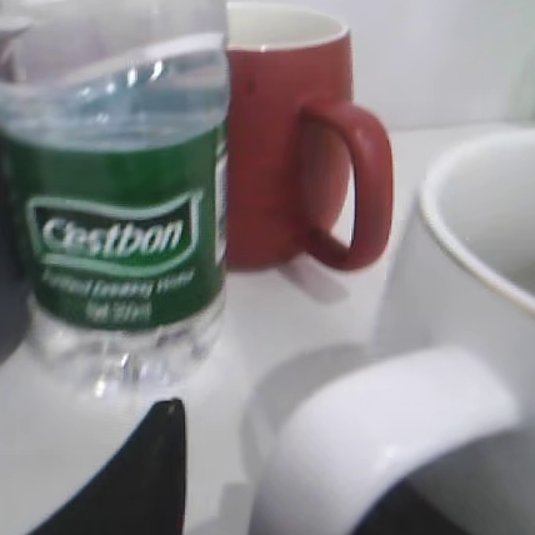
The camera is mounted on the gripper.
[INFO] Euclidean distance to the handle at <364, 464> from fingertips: 4.4 centimeters
